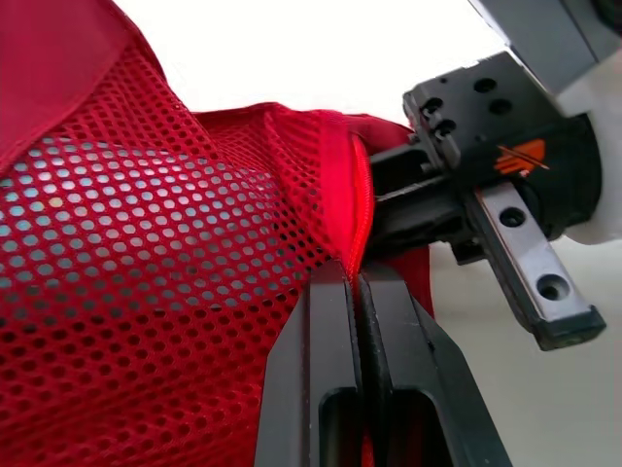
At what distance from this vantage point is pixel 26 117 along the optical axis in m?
0.121

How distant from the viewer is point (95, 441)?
0.290 feet

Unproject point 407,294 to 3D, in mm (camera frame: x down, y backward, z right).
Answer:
(11, -74, 18)

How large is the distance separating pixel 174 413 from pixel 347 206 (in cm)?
7.1

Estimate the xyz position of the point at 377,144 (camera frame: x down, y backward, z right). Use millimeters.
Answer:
(-34, -141, 24)

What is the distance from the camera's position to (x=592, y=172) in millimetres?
101

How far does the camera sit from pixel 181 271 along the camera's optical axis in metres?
0.108

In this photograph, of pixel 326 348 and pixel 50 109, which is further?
pixel 50 109

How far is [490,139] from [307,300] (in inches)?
2.69

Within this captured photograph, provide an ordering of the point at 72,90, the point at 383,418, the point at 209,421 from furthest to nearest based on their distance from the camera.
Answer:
1. the point at 72,90
2. the point at 209,421
3. the point at 383,418

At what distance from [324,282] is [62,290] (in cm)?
6.8

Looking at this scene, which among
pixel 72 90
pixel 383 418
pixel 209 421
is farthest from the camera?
pixel 72 90

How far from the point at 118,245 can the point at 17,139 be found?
48mm

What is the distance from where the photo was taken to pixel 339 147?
0.410 ft

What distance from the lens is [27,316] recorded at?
92mm

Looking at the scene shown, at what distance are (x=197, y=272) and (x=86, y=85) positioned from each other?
0.087 metres

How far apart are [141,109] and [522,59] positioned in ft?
0.408

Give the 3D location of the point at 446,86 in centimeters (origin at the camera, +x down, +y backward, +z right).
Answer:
(-4.6, -11.6, 4.1)

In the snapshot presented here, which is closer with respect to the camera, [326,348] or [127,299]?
[326,348]

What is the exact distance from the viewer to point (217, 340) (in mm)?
103

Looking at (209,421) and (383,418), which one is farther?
(209,421)

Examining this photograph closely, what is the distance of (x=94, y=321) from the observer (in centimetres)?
9.7

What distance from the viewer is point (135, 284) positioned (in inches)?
4.00
